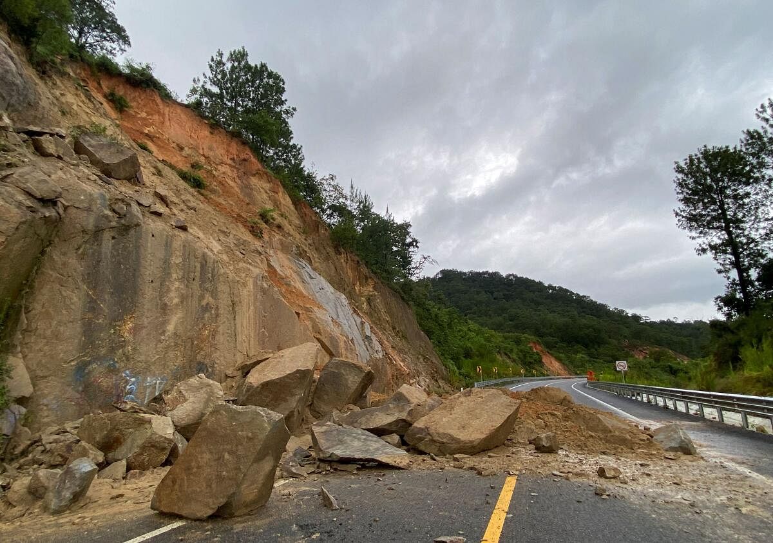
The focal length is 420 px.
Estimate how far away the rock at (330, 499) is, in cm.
458.6
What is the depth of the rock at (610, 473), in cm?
542.2
